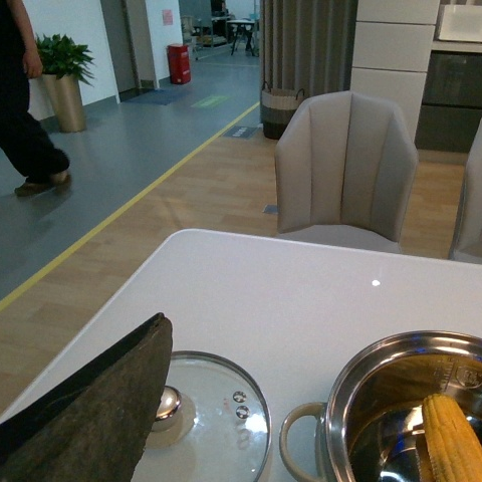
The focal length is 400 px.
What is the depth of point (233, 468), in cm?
42.6
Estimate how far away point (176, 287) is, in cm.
70.4
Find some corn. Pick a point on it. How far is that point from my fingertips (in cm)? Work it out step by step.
Where the fingertips would meet: at (333, 331), depth: about 10.2 cm
Corn: at (456, 454), depth: about 32.2 cm
Forward = object depth - fingertip depth = 32.2 - 10.2 = 22.0 cm
Right of the fingertips: about 11.9 cm
Down from the fingertips: about 14.7 cm
Straight-line distance = sqrt(forward^2 + right^2 + down^2) = sqrt(22.0^2 + 11.9^2 + 14.7^2) = 29.0 cm
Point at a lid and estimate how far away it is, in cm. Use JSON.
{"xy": [224, 444], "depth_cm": 44.9}
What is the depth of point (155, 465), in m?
0.43
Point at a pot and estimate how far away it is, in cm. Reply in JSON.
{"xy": [370, 434], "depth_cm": 38.7}
